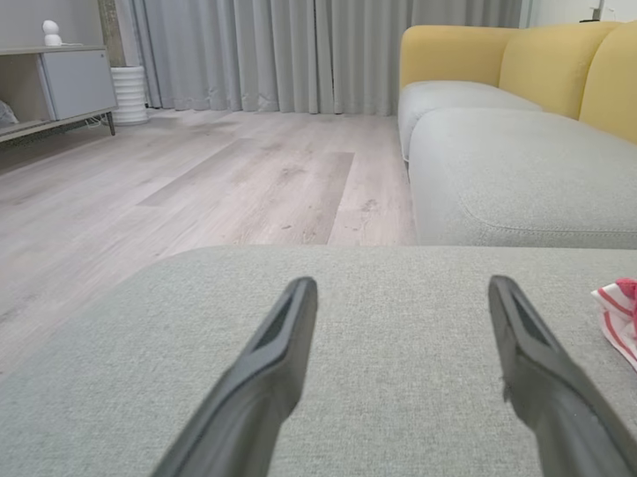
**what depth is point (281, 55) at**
353.9 centimeters.

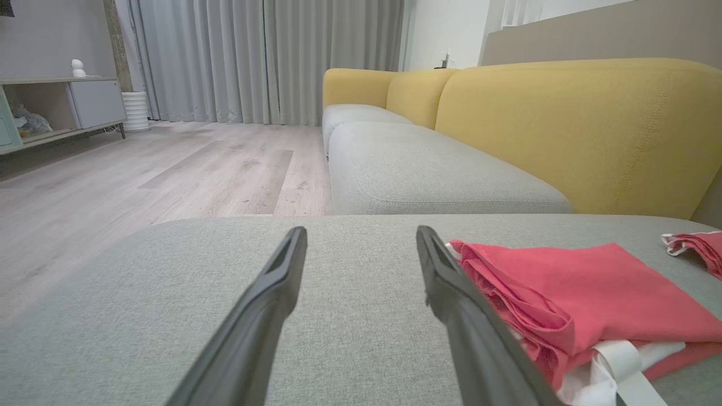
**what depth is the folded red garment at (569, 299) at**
20.7 centimeters.

